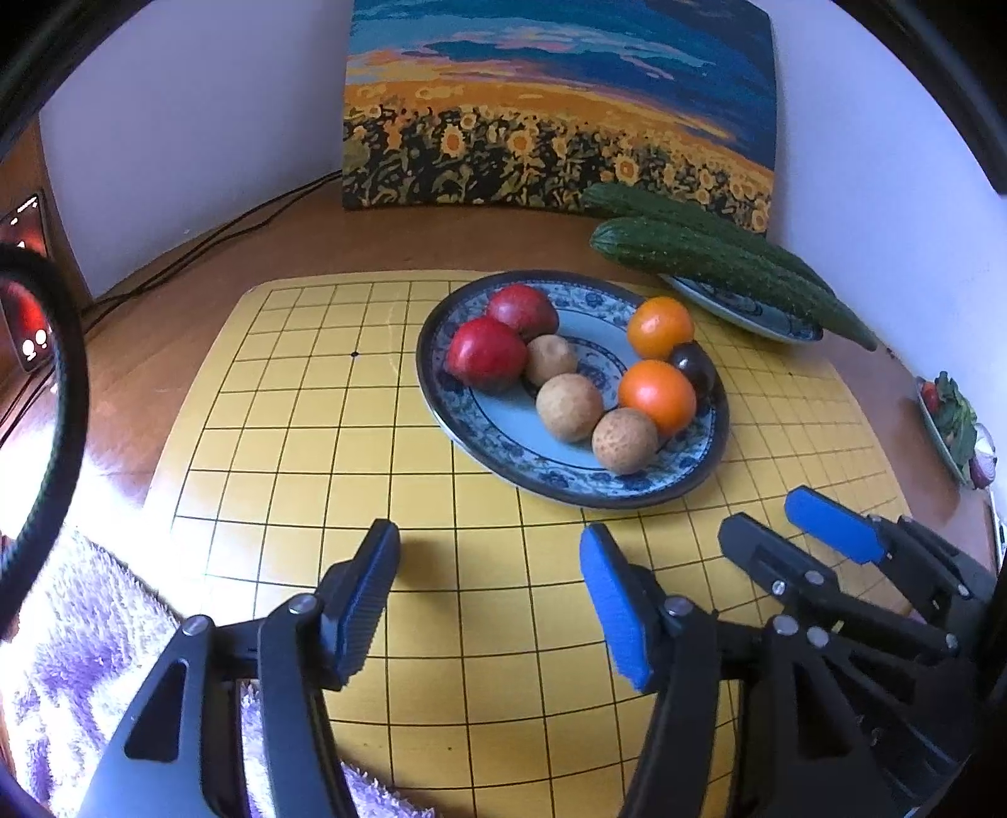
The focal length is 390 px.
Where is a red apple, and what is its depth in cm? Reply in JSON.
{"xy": [488, 356], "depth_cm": 14.3}
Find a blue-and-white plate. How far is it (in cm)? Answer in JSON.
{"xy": [501, 430], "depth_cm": 15.1}
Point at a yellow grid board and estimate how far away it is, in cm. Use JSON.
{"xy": [488, 703], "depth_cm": 9.5}
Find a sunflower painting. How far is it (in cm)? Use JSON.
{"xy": [526, 103], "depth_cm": 25.9}
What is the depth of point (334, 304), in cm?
20.2
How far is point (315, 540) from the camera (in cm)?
12.1
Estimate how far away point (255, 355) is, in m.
0.174
